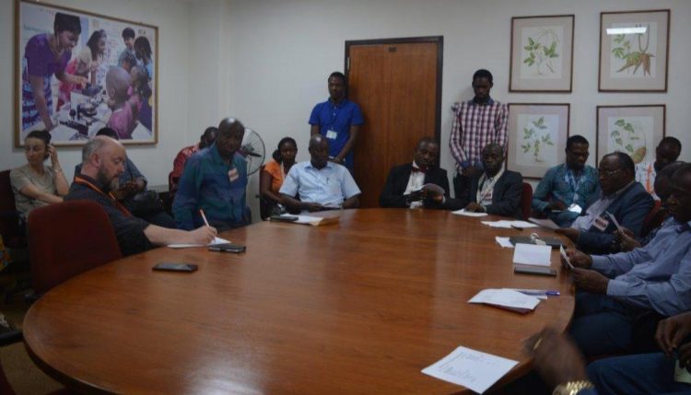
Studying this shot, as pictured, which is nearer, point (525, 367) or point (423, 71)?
point (525, 367)

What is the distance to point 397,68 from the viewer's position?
6.10 m

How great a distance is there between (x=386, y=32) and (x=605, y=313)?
437cm

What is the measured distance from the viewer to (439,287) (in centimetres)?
211

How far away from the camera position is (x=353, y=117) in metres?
6.09

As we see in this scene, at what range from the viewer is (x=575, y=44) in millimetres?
5457

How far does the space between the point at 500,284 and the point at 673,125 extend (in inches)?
153

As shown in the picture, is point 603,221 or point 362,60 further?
point 362,60

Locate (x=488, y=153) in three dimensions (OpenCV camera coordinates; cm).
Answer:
(110, -34, 463)

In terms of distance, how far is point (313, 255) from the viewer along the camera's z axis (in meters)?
2.60

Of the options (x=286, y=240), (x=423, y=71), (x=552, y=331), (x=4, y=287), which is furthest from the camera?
(x=423, y=71)

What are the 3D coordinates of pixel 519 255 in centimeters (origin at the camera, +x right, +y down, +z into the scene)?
(75, 25, 261)

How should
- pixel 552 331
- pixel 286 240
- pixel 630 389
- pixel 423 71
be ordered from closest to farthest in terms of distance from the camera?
1. pixel 552 331
2. pixel 630 389
3. pixel 286 240
4. pixel 423 71

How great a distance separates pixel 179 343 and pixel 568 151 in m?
4.53

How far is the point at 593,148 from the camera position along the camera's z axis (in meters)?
5.43

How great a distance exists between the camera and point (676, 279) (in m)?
2.18

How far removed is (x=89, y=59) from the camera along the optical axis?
5.75 metres

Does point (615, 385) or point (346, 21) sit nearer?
point (615, 385)

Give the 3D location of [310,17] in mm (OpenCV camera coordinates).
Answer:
(-384, -1946, 6527)

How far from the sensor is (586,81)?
17.9 feet

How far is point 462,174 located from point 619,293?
322 centimetres

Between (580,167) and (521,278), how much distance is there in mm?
3245

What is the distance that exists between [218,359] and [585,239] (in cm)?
254
